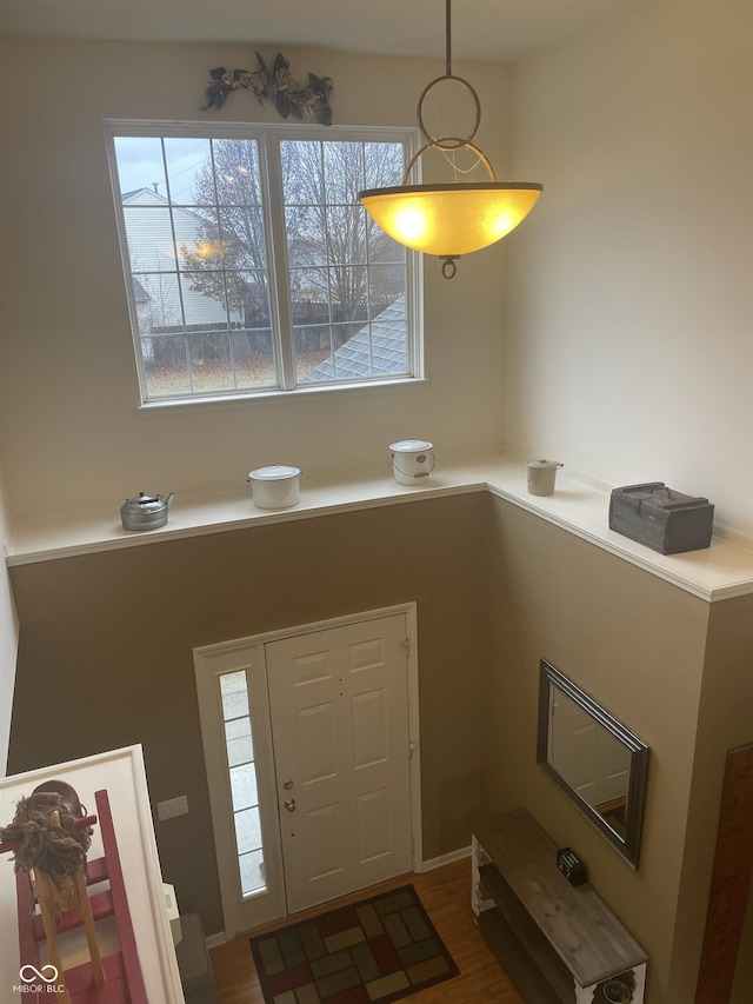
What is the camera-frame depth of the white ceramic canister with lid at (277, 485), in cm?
379.9
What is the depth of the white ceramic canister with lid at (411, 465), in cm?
409.8
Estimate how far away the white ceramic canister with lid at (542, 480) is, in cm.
381.6
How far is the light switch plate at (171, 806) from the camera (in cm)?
393.2
